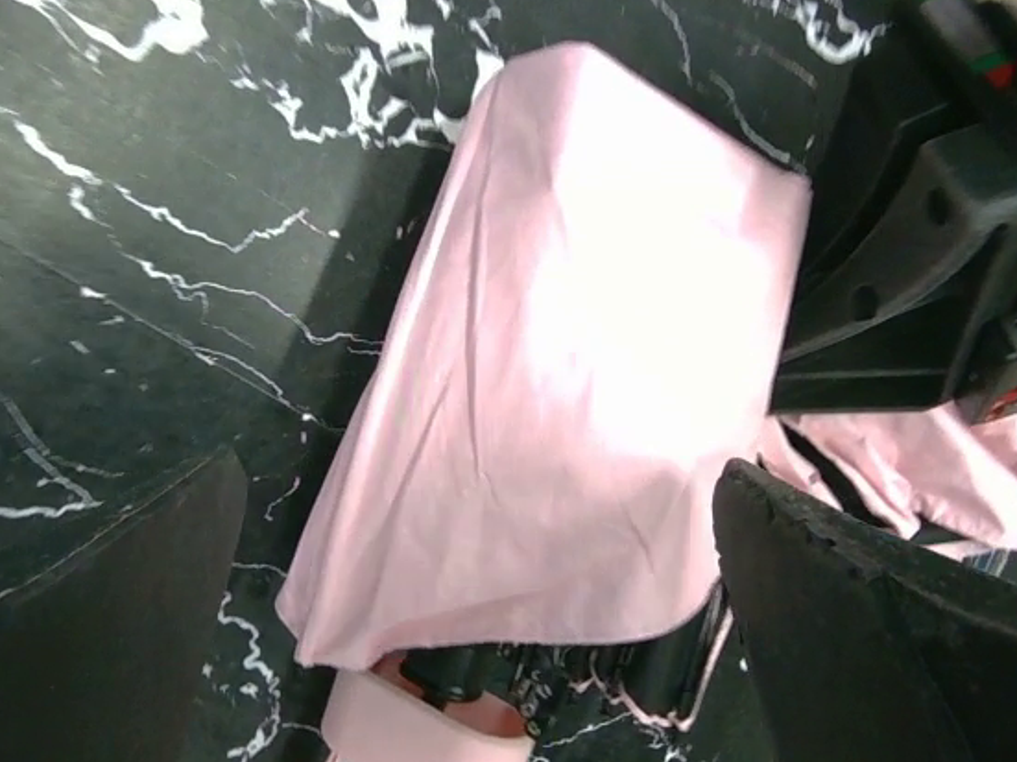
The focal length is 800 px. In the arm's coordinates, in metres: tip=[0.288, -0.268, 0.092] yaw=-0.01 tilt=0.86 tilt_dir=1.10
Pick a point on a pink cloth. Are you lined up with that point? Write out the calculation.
Pink cloth: pixel (565, 403)
Where the gripper would land if lowered vertically: (433, 450)
Gap right in the picture ≈ 0.023 m
Gap up in the picture ≈ 0.010 m
Picture right, in the arm's axes = (cos(yaw), sin(yaw)) = (cos(-0.01), sin(-0.01)) = (1.000, -0.010)
Picture up, in the arm's axes = (-sin(yaw), cos(yaw)) = (0.010, 1.000)
Move = gap right × picture right + gap up × picture up = 0.023 × (1.000, -0.010) + 0.010 × (0.010, 1.000) = (0.023, 0.010) m
Goal = tip + move = (0.288, -0.268) + (0.023, 0.010) = (0.311, -0.258) m
Distance to move = √(0.023² + 0.010²) = 0.025 m
Lined up (within 0.02 m)? 0.025 ≥ 0.02, so no
